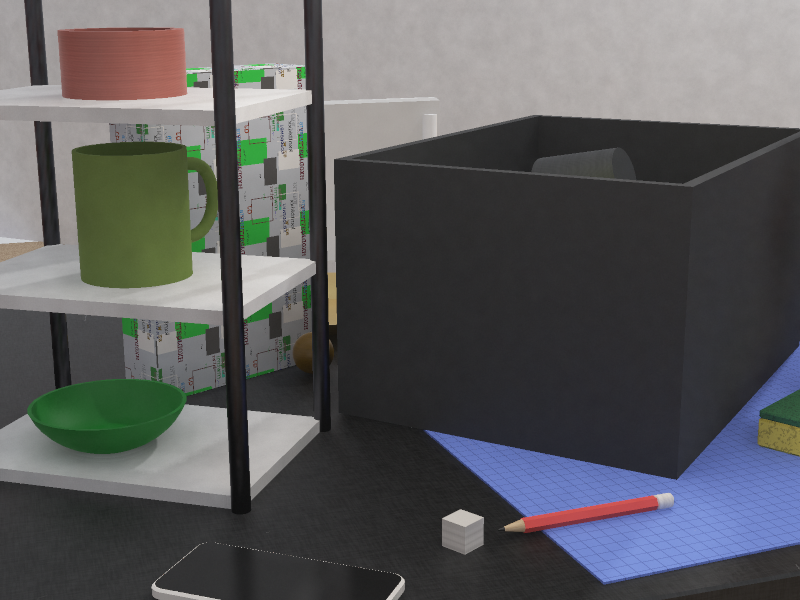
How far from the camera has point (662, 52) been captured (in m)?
3.852

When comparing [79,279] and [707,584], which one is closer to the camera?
[707,584]

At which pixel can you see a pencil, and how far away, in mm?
(590, 513), 827 mm

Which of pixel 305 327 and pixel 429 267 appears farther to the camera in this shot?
pixel 305 327

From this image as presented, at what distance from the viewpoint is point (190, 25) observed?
4621 millimetres

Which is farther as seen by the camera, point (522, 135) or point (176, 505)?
point (522, 135)

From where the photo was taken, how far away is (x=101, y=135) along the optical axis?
4.933m

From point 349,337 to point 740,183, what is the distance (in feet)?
1.123

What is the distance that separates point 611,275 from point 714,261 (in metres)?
0.088

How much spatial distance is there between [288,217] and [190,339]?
15.2 centimetres

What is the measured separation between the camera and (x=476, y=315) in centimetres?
95.7

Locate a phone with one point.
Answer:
(269,578)

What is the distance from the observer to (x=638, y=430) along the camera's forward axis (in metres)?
0.908

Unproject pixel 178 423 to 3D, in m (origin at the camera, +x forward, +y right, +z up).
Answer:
(1.000, -0.183, -0.102)

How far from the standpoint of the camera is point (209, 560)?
0.765 m

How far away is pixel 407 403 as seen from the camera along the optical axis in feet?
3.312

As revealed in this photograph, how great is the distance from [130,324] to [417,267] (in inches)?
11.21

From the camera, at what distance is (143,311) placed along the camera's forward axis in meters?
0.841

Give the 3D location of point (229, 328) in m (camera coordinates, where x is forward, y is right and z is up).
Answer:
(0.817, -0.115, -0.019)
